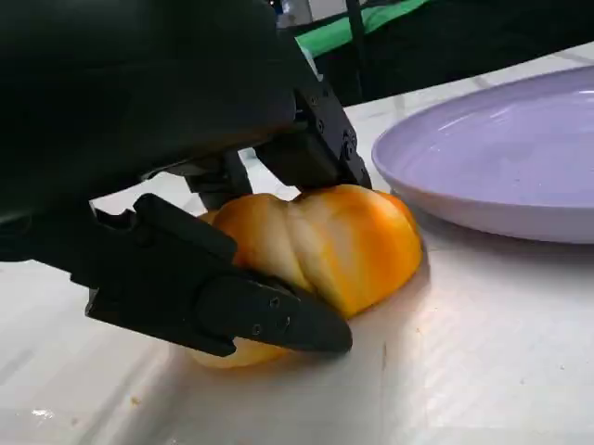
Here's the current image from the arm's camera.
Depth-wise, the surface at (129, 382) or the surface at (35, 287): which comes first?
the surface at (129, 382)
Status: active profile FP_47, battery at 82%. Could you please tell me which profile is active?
The active profile is FP_47.
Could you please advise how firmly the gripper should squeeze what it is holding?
Please use a light, even grip, as it may be soft and could be squashed or torn.
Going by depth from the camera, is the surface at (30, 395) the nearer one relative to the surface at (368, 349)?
no
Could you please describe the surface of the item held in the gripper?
It has a smooth, shiny surface with golden-brown patches and paler creases between its rounded segments.
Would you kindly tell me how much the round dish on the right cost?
Sorry, the photo can't show its price.
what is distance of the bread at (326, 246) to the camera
12.8 centimetres
